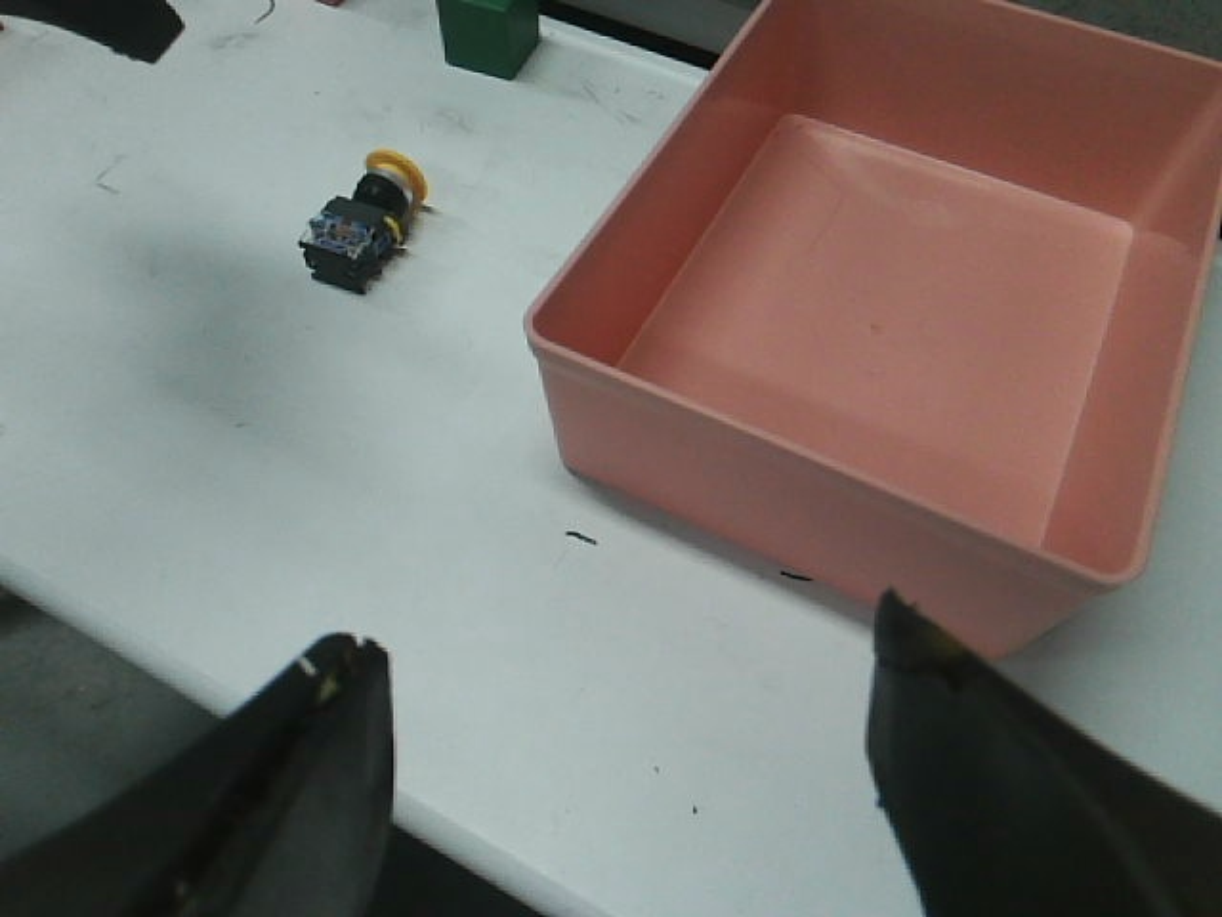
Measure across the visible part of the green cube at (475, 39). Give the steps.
Physical span ≈ 6.1 cm
Edge pixels: (443, 39), (537, 39)
Apparent span = 537 - 443 = 94 px
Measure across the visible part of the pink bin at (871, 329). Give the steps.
Physical span ≈ 23.6 cm
Edge pixels: (604, 218), (1183, 381)
Apparent span = √((1183 - 604)² + (381 - 218)²) = 602 px
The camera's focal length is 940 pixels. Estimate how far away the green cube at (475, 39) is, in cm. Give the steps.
Depth = focal length · physical span / apparent span = 940 · 6.1 / 94 = 61.0 cm
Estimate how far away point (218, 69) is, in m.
0.618
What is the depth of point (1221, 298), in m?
0.516
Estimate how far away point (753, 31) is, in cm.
48.2
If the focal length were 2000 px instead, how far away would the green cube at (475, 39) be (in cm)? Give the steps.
Depth = focal length · physical span / apparent span = 2000 · 6.1 / 94 = 129.8 cm
